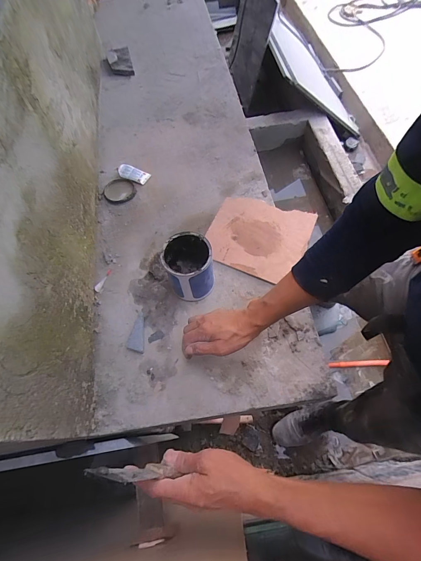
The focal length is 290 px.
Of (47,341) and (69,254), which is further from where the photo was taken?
(69,254)

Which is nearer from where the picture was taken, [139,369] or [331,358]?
[139,369]

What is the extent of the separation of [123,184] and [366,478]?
4.078 ft

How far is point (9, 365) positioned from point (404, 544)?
0.462 meters

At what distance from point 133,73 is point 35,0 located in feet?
1.701

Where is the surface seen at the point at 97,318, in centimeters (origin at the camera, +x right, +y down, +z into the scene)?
(-25.2, 8.5, 63.9)

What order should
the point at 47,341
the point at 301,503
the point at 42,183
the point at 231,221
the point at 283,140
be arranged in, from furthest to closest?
1. the point at 283,140
2. the point at 231,221
3. the point at 42,183
4. the point at 47,341
5. the point at 301,503

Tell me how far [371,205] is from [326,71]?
2558mm

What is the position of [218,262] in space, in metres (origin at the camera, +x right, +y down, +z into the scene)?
(0.018, -0.044, 0.679)

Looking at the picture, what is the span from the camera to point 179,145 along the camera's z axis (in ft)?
2.881

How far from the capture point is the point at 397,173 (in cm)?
29.4

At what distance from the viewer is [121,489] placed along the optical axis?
3.716 feet

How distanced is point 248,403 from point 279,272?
29.1 centimetres

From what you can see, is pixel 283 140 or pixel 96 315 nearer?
pixel 96 315

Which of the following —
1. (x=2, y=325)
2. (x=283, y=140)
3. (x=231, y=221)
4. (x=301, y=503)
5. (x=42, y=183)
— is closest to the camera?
(x=301, y=503)

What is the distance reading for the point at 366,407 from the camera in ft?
2.317

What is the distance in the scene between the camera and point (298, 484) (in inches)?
13.38

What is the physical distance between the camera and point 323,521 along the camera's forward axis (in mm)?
306

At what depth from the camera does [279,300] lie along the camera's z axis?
0.468m

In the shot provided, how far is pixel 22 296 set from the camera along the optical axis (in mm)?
403

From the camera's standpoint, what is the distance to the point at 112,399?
0.560 metres

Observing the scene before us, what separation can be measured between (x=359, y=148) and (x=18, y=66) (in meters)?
2.084

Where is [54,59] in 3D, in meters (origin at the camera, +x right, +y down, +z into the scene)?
(-0.368, -0.523, 0.679)
